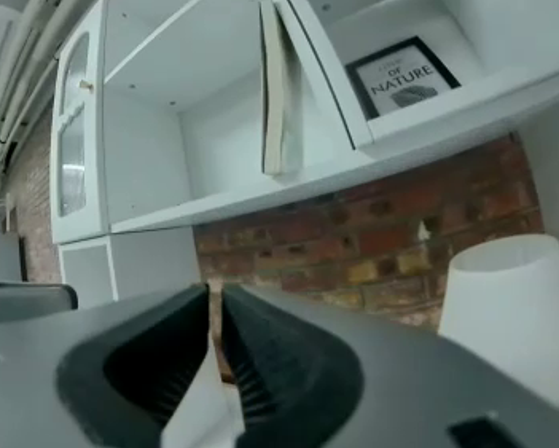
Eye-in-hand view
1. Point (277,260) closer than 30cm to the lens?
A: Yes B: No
B: No
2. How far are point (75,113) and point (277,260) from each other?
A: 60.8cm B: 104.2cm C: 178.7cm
A: 60.8cm
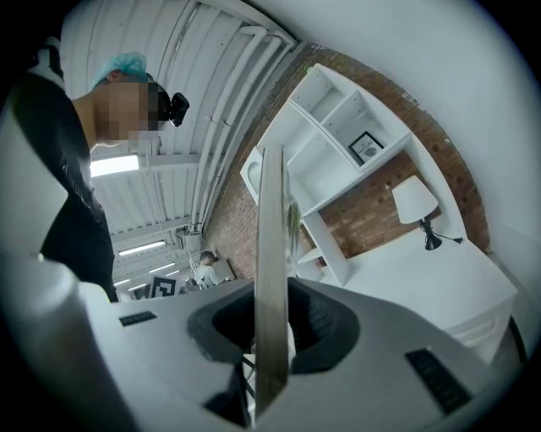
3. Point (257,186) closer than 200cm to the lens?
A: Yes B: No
A: Yes
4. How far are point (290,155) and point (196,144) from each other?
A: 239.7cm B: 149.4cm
B: 149.4cm
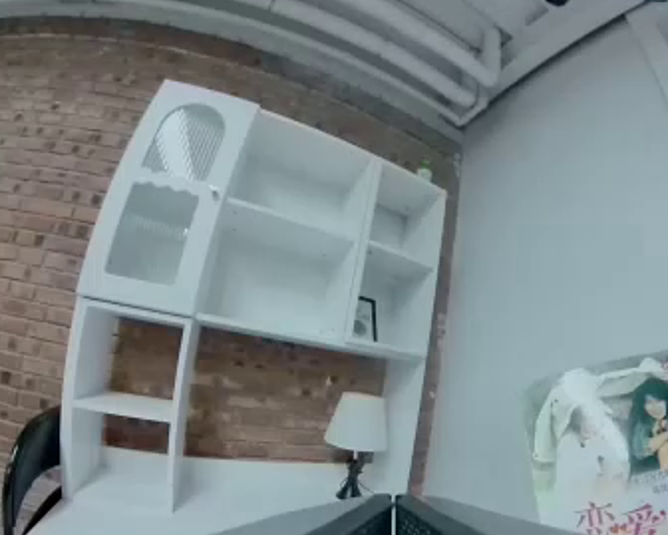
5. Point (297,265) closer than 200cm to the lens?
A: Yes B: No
A: Yes
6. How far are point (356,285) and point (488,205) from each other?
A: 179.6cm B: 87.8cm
B: 87.8cm
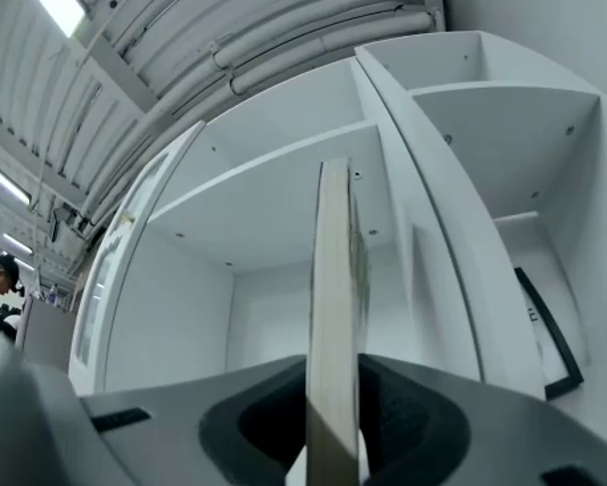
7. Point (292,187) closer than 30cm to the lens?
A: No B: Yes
B: Yes
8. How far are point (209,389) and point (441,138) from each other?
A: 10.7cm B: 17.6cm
B: 17.6cm
